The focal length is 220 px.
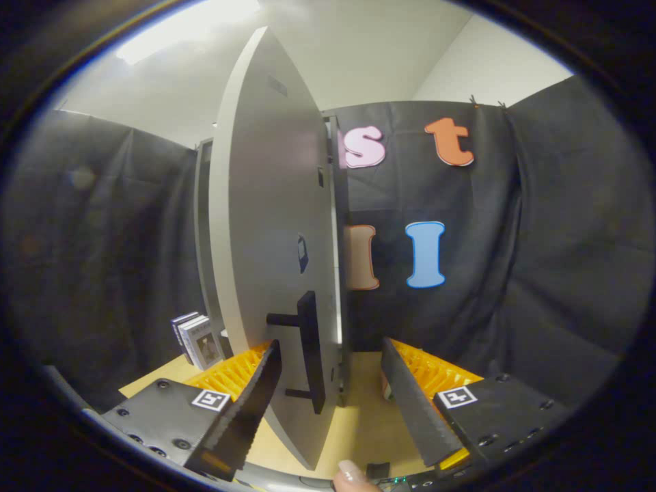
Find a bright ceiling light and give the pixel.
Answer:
(187,31)

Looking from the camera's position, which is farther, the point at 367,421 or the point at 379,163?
the point at 379,163

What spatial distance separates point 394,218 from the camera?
798 millimetres

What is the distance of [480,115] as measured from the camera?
1.970 feet

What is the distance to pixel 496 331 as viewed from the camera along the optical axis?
653 millimetres

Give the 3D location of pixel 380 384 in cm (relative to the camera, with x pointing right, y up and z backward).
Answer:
(19.0, -59.0, -66.7)

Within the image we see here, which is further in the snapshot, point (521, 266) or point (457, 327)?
point (457, 327)

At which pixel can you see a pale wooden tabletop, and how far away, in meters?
[365, 417], 0.486 meters

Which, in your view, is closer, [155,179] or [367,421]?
[367,421]

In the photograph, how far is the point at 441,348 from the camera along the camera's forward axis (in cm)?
77.9

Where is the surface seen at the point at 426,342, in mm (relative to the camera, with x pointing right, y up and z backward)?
(415, -469, -803)

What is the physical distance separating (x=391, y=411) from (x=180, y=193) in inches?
57.63

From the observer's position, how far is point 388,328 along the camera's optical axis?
850 millimetres

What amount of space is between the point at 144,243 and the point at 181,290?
1.141ft

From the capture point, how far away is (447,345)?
76.8cm

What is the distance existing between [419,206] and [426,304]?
432mm

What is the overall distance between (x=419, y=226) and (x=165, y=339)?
1313mm

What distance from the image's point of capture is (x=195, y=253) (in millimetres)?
1095

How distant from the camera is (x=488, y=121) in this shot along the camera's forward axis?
1.941ft
